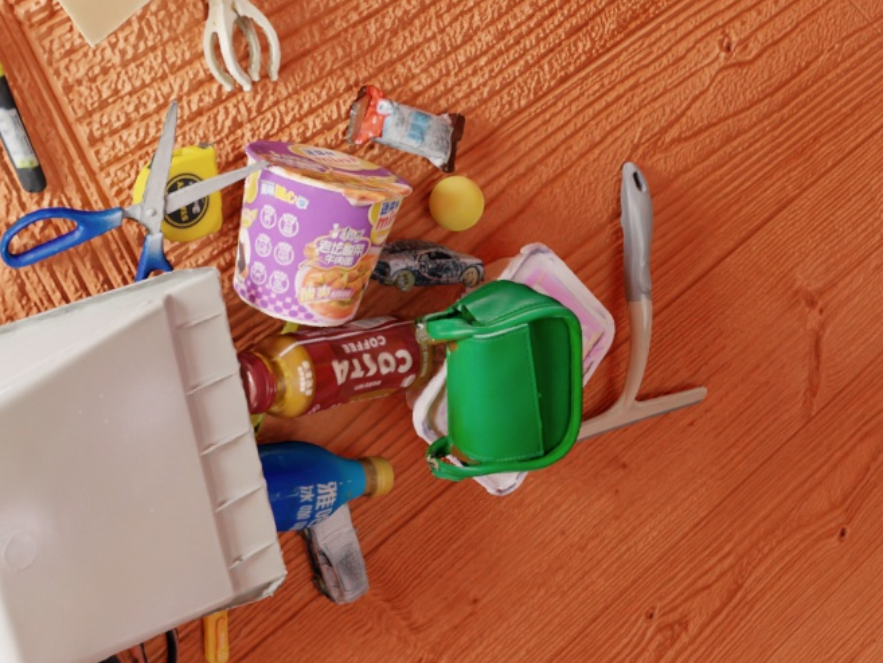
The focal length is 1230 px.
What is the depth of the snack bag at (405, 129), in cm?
87.7
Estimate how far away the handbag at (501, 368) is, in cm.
88.3
